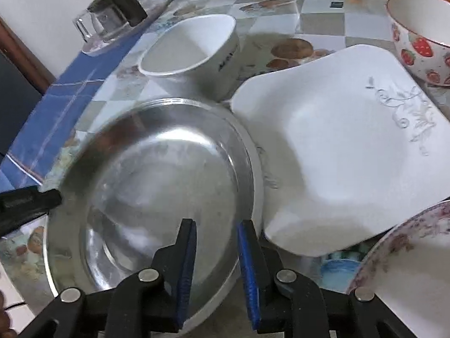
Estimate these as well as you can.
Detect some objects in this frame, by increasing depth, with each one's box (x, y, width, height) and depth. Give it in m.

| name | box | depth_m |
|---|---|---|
| round metal tray | [44, 98, 219, 236] | 0.248 |
| white bowl | [138, 14, 101, 87] | 0.329 |

